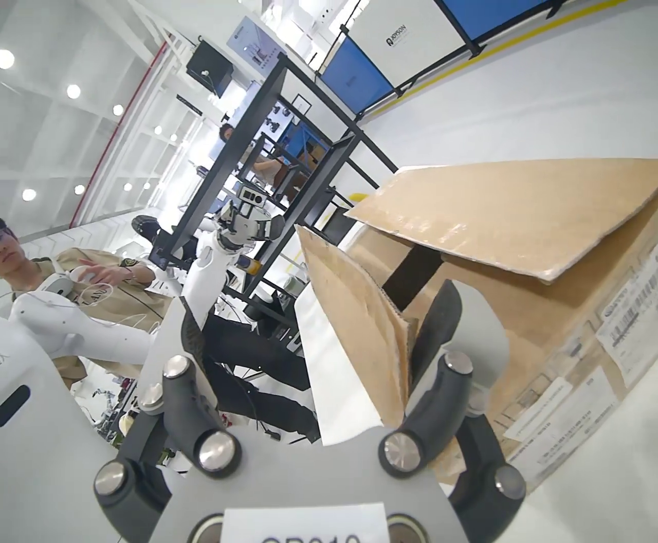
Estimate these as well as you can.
Looking at the spot at pixel (399, 210) and the spot at pixel (537, 154), the camera sits closer to the spot at pixel (399, 210).
Of the spot at pixel (523, 128) and the spot at pixel (443, 204), the camera is farther from the spot at pixel (523, 128).
The camera sees the spot at pixel (279, 377) at a depth of 116.4 cm.
From the lens, the spot at pixel (502, 404) is about 13.8 cm away.
The depth of the spot at pixel (202, 48) is 284.7 cm.
